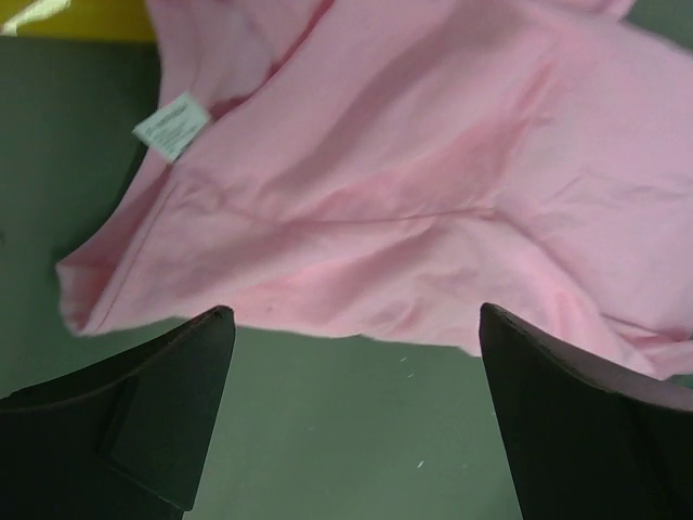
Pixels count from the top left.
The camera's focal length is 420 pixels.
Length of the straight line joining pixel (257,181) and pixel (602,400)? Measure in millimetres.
201
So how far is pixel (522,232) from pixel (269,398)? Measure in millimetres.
231
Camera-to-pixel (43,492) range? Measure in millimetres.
64
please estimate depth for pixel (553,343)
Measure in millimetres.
104
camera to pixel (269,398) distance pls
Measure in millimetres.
315
